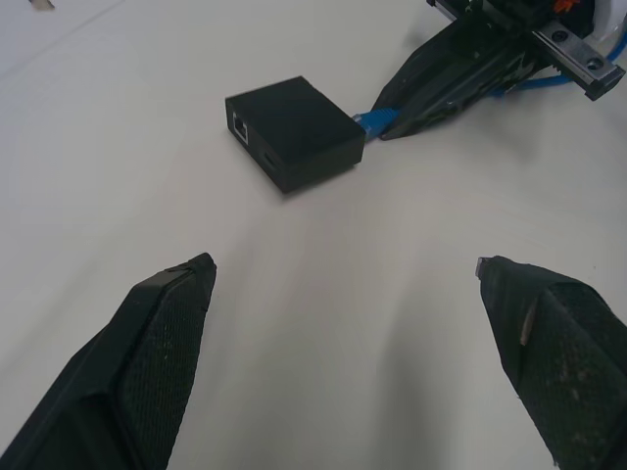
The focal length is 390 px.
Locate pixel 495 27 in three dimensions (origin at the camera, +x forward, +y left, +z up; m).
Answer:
(0.187, -0.089, 0.103)

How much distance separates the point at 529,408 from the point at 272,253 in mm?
109

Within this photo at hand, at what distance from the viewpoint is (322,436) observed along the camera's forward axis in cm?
12.4

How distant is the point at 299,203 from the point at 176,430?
0.120 metres

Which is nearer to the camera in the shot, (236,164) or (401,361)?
(401,361)

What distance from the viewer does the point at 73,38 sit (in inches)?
9.76

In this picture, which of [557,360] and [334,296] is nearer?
[557,360]

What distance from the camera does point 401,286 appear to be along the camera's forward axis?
15.7 cm

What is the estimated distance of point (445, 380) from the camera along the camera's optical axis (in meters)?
0.136

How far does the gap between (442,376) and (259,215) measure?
0.100m

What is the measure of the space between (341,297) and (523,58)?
0.490ft

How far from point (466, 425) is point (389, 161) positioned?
123 millimetres

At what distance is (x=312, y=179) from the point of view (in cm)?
17.8

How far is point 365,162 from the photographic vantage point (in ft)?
0.642

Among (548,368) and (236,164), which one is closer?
(548,368)

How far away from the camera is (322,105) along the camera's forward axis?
0.190 m

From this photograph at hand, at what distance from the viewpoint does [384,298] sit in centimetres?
15.4

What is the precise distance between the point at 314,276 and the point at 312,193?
1.77 inches

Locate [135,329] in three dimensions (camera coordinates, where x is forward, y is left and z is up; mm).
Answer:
(65, 30, -16)

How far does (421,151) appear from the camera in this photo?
199 millimetres

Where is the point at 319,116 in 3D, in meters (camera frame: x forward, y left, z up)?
(0.185, -0.003, 0.058)

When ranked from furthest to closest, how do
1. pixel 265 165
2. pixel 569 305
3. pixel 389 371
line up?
pixel 265 165 > pixel 389 371 > pixel 569 305

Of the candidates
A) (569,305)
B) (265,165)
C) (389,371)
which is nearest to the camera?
(569,305)
